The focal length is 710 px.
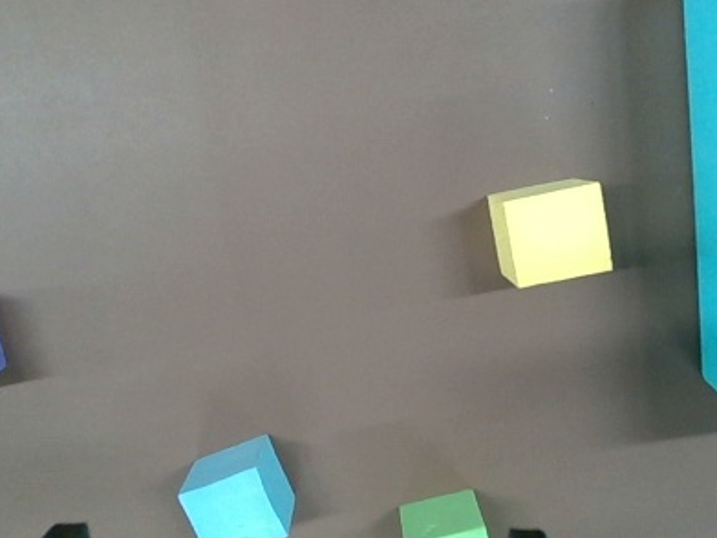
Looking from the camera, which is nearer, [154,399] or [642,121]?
[642,121]

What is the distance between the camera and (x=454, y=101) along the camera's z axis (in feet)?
1.67

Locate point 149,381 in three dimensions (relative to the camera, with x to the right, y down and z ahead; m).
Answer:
(-0.162, 0.087, 0.544)

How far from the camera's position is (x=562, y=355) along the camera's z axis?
21.32 inches

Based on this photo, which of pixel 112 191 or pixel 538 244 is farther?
pixel 112 191

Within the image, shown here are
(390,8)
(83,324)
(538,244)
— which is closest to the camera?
(538,244)

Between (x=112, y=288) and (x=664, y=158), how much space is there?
1.376ft

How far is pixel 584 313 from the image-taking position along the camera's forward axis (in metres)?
0.54

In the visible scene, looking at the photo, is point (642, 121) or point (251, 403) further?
point (251, 403)

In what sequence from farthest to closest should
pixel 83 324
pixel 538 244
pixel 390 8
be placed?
1. pixel 83 324
2. pixel 390 8
3. pixel 538 244

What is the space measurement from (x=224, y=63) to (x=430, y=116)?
15.2 cm

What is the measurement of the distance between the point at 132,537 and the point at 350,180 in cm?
33.7

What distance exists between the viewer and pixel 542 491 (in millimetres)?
560

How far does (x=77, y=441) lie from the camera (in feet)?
1.81

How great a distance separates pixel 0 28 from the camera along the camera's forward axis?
1.642ft

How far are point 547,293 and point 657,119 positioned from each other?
0.483ft

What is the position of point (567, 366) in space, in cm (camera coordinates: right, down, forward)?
(16.1, 7.5, 54.3)

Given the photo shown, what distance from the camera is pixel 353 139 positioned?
514 millimetres

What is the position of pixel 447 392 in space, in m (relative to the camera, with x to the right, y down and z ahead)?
(0.068, 0.096, 0.546)

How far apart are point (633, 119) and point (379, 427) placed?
0.972 ft

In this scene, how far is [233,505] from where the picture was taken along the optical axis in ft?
1.62

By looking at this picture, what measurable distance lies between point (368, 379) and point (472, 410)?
0.09m

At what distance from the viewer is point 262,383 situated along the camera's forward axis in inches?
21.44
